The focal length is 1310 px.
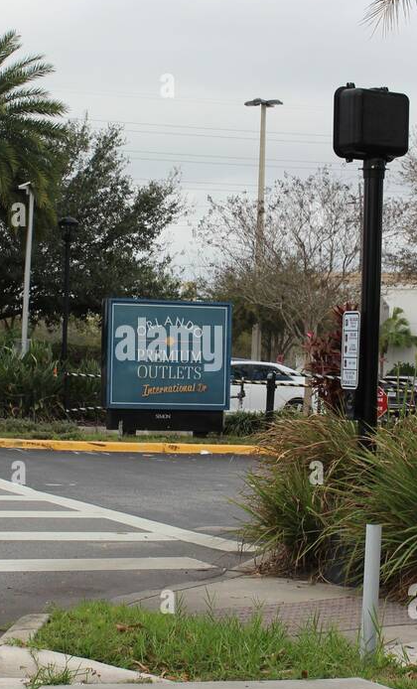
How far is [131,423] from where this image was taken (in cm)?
2465

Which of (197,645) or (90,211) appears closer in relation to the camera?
(197,645)

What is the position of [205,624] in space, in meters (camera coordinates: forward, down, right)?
(7.37, 1.59, -0.02)

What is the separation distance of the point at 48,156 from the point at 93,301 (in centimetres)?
863

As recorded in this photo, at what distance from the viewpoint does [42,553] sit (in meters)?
10.8

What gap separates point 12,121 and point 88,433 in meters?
9.64

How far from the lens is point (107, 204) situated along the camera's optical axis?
39.7 m

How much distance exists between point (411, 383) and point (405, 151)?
9.70ft

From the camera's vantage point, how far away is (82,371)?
27.9 m

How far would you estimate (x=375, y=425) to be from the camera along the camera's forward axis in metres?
9.81

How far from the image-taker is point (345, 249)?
32.5 m

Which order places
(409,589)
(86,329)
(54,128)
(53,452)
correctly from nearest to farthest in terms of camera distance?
1. (409,589)
2. (53,452)
3. (54,128)
4. (86,329)

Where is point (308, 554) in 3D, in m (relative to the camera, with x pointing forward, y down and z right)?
(9.89, 1.59, 0.76)

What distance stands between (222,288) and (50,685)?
3018cm

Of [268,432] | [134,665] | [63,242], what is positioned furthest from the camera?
[63,242]

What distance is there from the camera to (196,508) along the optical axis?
14.6 m

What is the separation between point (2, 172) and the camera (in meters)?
29.5

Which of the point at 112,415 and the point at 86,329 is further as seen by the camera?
the point at 86,329

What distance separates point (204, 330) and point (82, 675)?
1887cm

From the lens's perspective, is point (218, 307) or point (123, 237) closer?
point (218, 307)

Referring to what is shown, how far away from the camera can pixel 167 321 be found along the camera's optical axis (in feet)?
82.0

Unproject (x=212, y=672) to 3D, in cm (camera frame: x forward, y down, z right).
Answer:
(665, 168, 2)

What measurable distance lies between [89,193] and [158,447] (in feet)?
59.1
